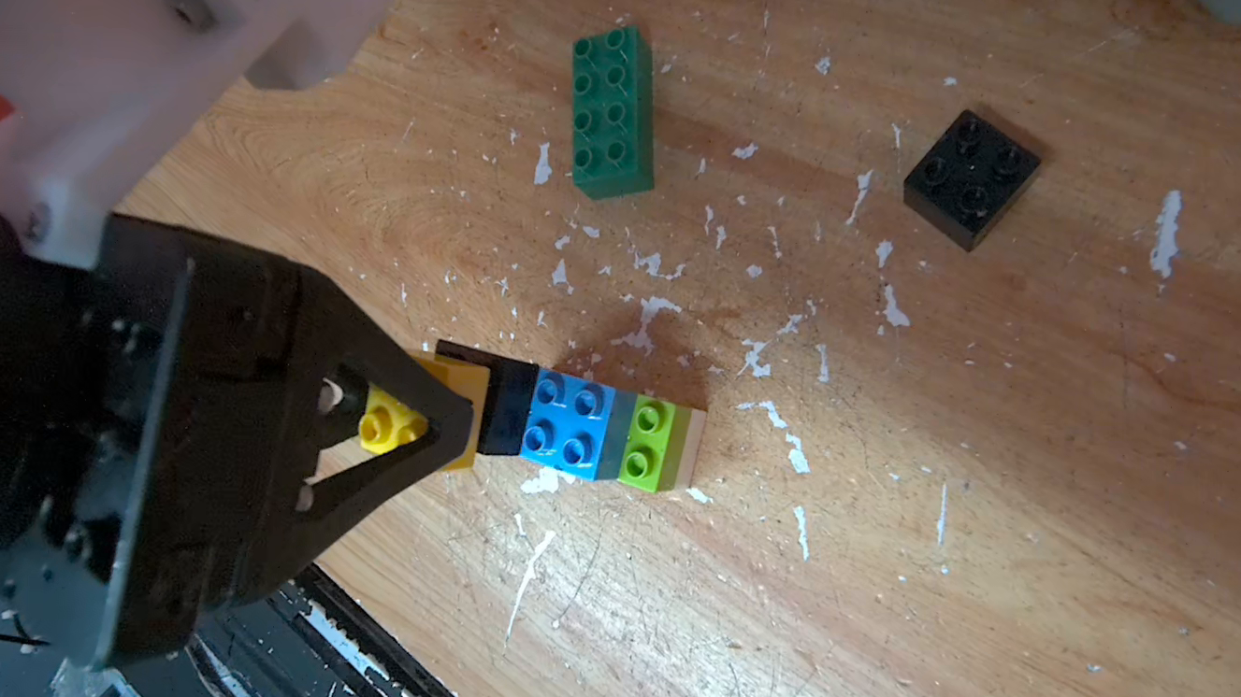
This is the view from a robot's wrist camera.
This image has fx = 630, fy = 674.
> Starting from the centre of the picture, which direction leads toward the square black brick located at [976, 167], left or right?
right
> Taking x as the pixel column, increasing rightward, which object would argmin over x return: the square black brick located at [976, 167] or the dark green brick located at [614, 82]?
the dark green brick
